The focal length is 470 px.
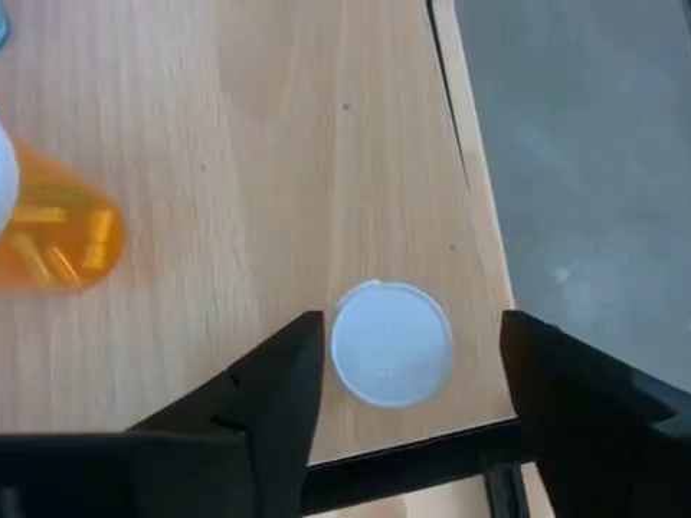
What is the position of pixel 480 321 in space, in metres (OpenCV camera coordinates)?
(0.048, 0.022, 0.165)

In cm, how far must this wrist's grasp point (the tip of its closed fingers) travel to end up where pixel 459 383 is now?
6.3

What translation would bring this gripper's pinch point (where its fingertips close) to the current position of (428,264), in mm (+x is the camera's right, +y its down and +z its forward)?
(12, -16, 60)

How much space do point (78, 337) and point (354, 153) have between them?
0.114 m

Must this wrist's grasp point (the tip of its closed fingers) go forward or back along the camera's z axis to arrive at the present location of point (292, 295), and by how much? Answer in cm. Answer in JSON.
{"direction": "forward", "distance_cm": 5.7}

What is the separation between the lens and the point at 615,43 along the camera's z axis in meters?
1.211

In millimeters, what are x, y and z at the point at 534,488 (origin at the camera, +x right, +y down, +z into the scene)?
(119, 144, 286)

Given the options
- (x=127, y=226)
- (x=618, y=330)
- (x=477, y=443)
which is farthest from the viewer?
(x=618, y=330)

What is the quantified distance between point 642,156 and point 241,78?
51.01 inches

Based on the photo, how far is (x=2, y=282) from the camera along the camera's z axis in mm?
151

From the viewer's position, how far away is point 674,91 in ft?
3.926

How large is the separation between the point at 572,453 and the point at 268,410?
1.96 inches

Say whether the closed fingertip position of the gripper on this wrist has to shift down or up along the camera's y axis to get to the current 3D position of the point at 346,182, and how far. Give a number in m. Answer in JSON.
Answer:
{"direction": "up", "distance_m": 0.046}

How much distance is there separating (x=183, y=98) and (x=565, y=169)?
1.167m

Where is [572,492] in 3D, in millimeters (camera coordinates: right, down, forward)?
(38, 39, 75)

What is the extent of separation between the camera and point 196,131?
17.5 centimetres

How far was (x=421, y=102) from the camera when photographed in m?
0.178

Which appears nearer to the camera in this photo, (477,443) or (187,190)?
(477,443)

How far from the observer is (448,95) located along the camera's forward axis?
0.608 ft

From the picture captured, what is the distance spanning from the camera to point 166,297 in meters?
0.165

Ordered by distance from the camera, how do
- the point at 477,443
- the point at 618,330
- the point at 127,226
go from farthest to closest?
the point at 618,330, the point at 127,226, the point at 477,443

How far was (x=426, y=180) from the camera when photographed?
0.173 metres

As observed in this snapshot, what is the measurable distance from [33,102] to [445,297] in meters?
0.164

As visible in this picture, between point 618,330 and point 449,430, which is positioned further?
point 618,330

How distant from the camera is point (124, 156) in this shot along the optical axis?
17.3cm

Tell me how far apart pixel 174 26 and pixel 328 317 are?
0.410 ft
